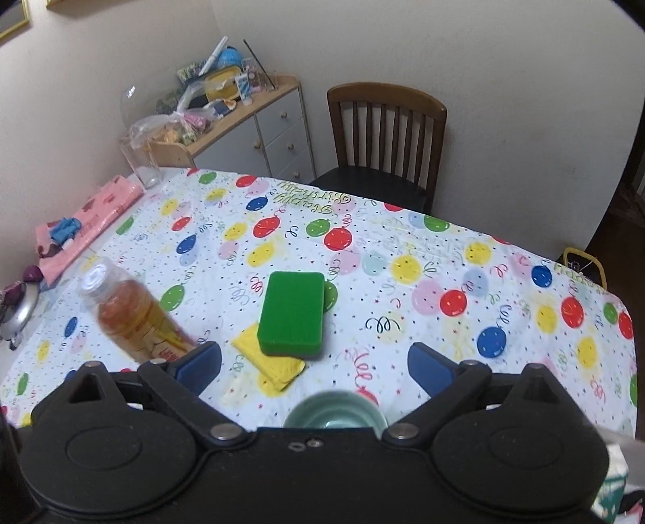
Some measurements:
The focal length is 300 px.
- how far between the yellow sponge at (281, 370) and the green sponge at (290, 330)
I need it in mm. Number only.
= 47
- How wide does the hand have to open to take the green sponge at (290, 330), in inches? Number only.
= 2.7
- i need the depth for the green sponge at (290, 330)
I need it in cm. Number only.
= 31.5
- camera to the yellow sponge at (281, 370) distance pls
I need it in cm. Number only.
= 31.7
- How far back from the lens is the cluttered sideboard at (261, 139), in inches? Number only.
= 36.2
